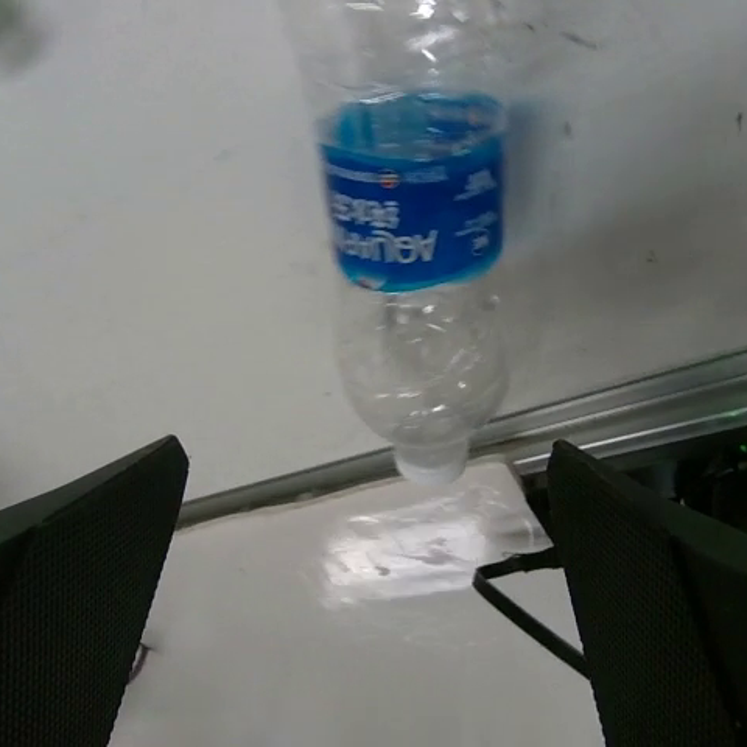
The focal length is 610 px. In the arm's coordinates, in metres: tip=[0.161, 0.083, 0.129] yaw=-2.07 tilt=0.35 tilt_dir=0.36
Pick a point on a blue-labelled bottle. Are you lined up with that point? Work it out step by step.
Blue-labelled bottle: at (402, 73)
Where the gripper would land: (458, 247)
Error right in the image ≈ -0.023 m
Error up in the image ≈ 0.061 m
Image right, in the arm's axes = (cos(yaw), sin(yaw)) = (cos(-2.07), sin(-2.07)) = (-0.479, -0.878)
Image up, in the arm's axes = (-sin(yaw), cos(yaw)) = (0.878, -0.479)
Move = error right × image right + error up × image up = -0.023 × (-0.479, -0.878) + 0.061 × (0.878, -0.479) = (0.065, -0.009) m
New position = tip + move = (0.161, 0.083) + (0.065, -0.009) = (0.226, 0.074) m
Distance to move = √(0.065² + (-0.009)²) = 0.066 m
Lined up (within 0.02 m)? 0.066 ≥ 0.02, so no
